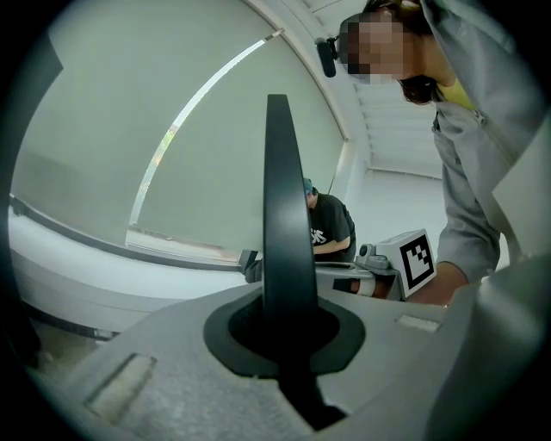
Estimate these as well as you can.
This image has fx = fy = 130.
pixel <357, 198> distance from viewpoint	205 cm
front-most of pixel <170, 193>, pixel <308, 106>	Pixel <170, 193>
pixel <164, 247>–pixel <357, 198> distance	258 cm
